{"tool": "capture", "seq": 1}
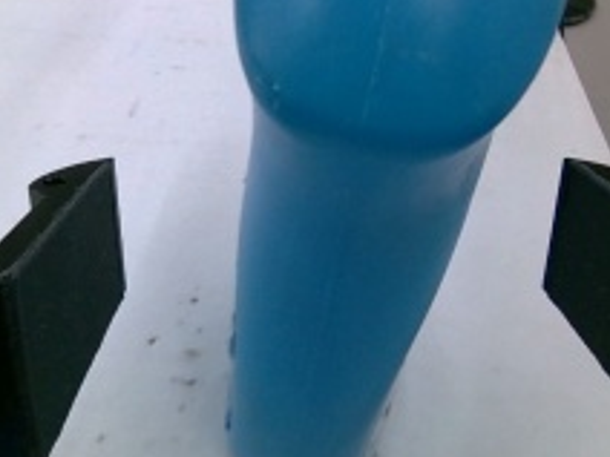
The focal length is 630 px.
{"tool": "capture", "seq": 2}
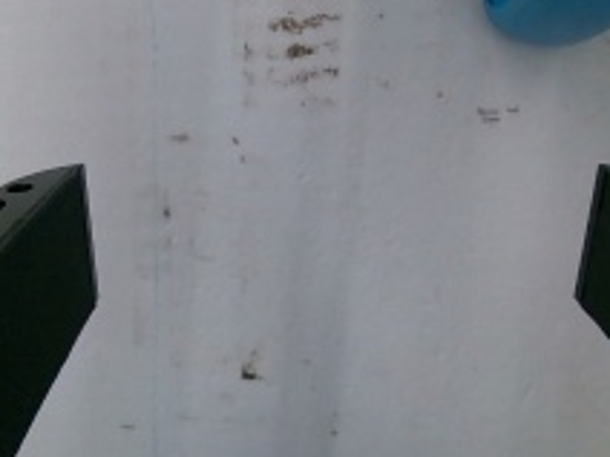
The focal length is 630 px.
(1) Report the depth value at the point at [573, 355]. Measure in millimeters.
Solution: 258
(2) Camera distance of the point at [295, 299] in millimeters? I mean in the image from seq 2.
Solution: 261
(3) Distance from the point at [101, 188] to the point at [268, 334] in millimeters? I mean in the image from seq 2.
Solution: 93
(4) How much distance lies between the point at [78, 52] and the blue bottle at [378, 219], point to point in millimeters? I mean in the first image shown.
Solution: 288
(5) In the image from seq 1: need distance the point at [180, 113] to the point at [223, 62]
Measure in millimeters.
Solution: 55
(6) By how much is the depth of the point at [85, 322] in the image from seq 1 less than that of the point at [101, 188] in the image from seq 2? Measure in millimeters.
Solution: 172
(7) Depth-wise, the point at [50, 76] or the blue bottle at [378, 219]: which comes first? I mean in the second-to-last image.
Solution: blue bottle at [378, 219]
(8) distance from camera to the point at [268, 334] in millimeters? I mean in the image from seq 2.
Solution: 263
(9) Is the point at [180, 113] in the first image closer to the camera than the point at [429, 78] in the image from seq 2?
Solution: No
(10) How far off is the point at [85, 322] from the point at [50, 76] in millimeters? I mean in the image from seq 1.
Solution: 273
